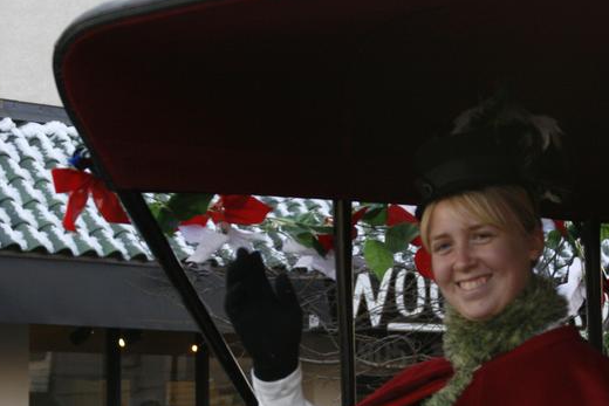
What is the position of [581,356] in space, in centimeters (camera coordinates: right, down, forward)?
(61, 34, 382)

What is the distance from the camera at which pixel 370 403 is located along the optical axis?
14.0 ft

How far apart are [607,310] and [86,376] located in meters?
8.02

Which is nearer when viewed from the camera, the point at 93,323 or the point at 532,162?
the point at 532,162

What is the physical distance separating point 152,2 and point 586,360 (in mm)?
1216

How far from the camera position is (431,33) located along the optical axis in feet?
14.2

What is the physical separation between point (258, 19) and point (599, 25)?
33.6 inches

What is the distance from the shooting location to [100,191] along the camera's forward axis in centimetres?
453

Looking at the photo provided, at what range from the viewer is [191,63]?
415 centimetres

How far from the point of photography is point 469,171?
4059mm

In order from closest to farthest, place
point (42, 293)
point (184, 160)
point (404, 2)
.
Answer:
point (404, 2), point (184, 160), point (42, 293)

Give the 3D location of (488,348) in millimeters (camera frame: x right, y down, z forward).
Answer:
(423, 333, 3991)

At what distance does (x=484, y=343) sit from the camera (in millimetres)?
3996

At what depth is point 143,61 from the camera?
4.11 metres

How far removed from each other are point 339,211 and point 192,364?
1179 centimetres

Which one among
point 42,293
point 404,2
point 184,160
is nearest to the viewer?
point 404,2

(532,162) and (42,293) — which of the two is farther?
(42,293)

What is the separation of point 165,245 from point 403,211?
105 cm

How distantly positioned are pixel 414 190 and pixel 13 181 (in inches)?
372

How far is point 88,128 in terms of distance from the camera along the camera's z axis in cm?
429

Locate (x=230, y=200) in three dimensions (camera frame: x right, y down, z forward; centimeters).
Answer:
(-20, -1, 485)

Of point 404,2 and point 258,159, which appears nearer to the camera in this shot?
point 404,2

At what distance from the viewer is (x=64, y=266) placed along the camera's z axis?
44.3ft
